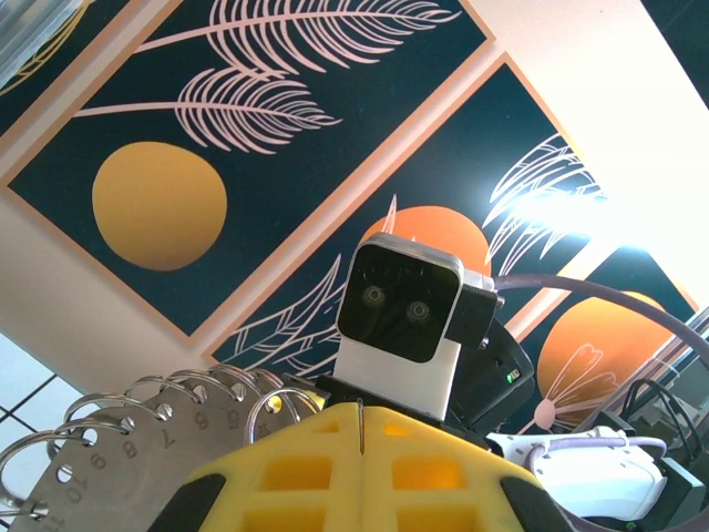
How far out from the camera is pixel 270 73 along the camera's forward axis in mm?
589

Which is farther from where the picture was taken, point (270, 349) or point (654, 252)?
point (654, 252)

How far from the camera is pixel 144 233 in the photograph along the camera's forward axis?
0.609 m

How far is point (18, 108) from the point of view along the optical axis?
55.4cm

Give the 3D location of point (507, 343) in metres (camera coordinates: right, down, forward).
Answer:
(0.086, 0.041, 0.242)

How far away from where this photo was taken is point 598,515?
0.354 m

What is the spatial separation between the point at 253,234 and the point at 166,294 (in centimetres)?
15.2

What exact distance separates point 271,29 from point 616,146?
544 millimetres

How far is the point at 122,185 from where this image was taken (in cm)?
59.2

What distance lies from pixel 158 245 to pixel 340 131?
0.992 feet

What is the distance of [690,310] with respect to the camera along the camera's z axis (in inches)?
30.14

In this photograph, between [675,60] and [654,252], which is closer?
[675,60]

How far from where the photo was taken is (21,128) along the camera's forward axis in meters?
0.559

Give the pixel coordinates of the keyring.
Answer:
[102, 423]

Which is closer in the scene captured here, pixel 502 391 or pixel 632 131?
pixel 502 391

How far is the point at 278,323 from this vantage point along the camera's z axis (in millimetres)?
664

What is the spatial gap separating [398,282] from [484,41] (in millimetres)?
577

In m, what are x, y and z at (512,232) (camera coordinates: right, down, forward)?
(0.251, -0.057, 0.686)
